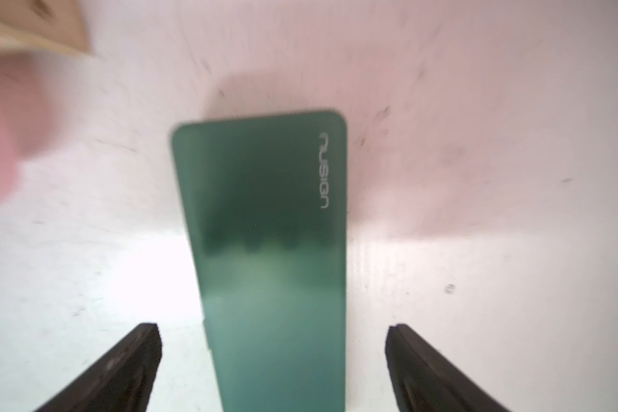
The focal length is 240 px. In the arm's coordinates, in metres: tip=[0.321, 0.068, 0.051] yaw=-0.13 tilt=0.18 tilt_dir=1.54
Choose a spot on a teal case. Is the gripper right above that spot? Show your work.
Teal case: pixel (261, 170)
Where the gripper would land: (279, 310)
Offset right in the image ~ -0.007 m
Offset up in the image ~ 0.062 m
Image right, in the arm's axes = (cos(yaw), sin(yaw)) = (cos(-0.13), sin(-0.13)) = (0.992, -0.130)
Image up, in the arm's axes = (-sin(yaw), cos(yaw)) = (0.130, 0.992)
Move = offset right * image right + offset up * image up = -0.007 * (0.992, -0.130) + 0.062 * (0.130, 0.992) = (0.001, 0.062) m
Goal = tip + move = (0.321, 0.068) + (0.001, 0.062) = (0.322, 0.130) m
Distance to move = sqrt(0.001**2 + 0.062**2) = 0.062 m
Lined up (within 0.02 m)? 0.062 >= 0.02, so no
